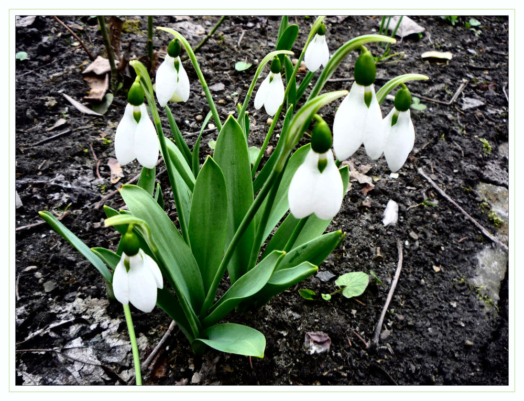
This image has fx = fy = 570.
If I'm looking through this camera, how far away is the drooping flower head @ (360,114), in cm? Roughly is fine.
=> It's about 20 cm away.
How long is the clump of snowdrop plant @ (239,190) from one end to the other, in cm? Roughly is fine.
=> It measures roughly 17 cm.
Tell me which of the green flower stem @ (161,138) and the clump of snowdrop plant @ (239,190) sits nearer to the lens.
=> the green flower stem
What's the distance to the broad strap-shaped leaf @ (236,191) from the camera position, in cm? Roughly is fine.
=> Maybe 28 cm.
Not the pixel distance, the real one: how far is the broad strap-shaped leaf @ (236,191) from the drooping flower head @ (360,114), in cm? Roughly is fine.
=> About 9 cm.
